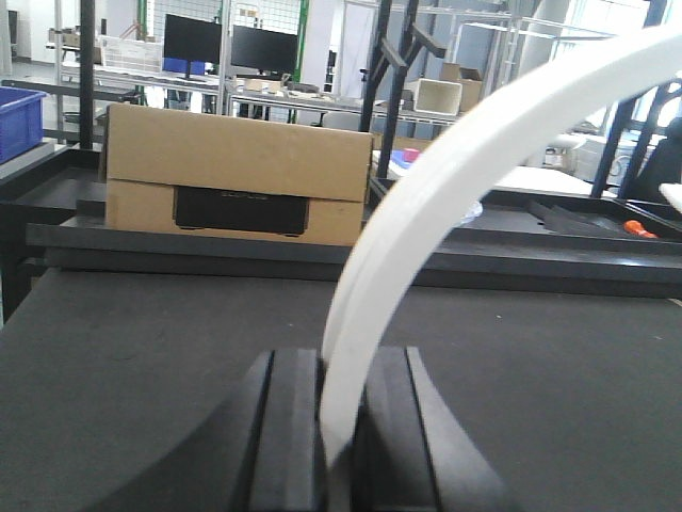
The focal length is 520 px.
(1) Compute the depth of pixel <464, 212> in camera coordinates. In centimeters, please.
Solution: roughly 8.1cm
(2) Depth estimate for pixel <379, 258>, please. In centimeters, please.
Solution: roughly 8.3cm
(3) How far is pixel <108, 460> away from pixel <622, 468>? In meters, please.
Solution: roughly 0.592m
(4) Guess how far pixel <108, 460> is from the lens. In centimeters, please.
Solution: roughly 54.7cm
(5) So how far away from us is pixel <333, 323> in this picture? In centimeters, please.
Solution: roughly 9.2cm
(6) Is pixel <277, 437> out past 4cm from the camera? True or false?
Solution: true
